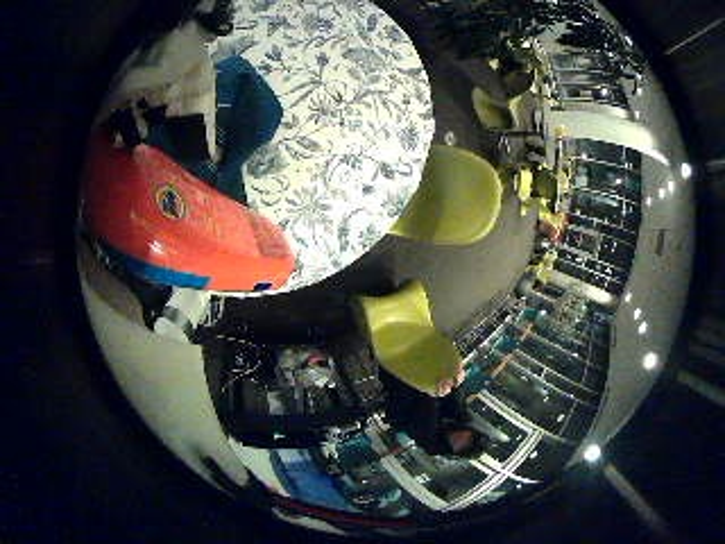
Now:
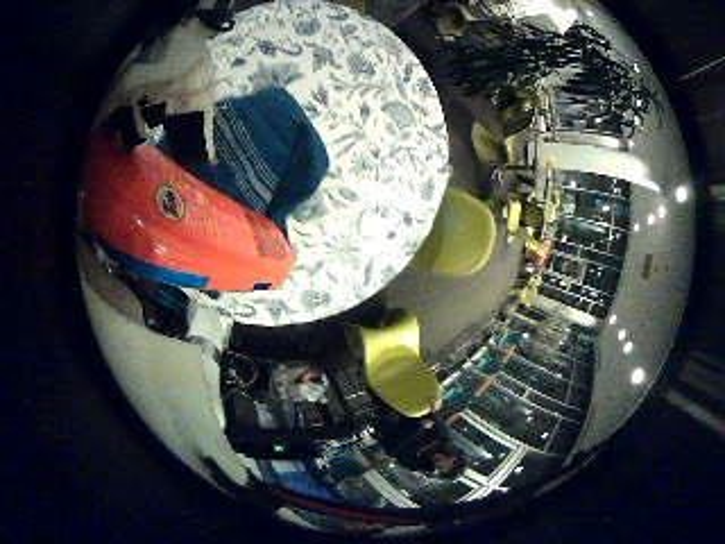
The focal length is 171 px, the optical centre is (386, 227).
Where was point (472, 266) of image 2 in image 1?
[476, 233]
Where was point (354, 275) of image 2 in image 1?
[326, 238]
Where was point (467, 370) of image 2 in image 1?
[484, 350]
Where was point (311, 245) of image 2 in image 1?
[272, 204]
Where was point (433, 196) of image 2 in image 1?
[417, 145]
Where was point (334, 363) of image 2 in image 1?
[341, 347]
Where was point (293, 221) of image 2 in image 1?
[248, 177]
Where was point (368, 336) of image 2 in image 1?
[372, 315]
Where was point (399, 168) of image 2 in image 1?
[370, 114]
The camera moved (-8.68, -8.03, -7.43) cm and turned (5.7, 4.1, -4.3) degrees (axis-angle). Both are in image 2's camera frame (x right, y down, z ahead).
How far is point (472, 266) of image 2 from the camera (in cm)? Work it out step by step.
In image 1: (476, 233)
Lens distortion: small
Without the rotation = (476, 233) rotated by (-5.7, -4.1, 4.3) degrees = (460, 256)
Parallax in x = 460 − 472 = -12 px
Pixels from centre = 460 − 386 = 74 px
Depth = (focal length × move right − pixels from centre × move ahead) / parallax = (171 × (-8.68) − 74 × (-7.43)) / (-12) = (-1484.28 − (-549.82)) / (-12) = -934.46 / (-12) = 77.9 cm
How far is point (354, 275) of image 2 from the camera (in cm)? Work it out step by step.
In image 1: (326, 238)
Lens distortion: small
Without the rotation = (326, 238) rotated by (-5.7, -4.1, 4.3) degrees = (310, 251)
Parallax in x = 310 − 354 = -44 px
Pixels from centre = 310 − 386 = -76 px
Depth = (focal length × move right − pixels from centre × move ahead) / parallax = (171 × (-8.68) − (-76) × (-7.43)) / (-44) = (-1484.28 − 564.68) / (-44) = -2048.96 / (-44) = 46.6 cm
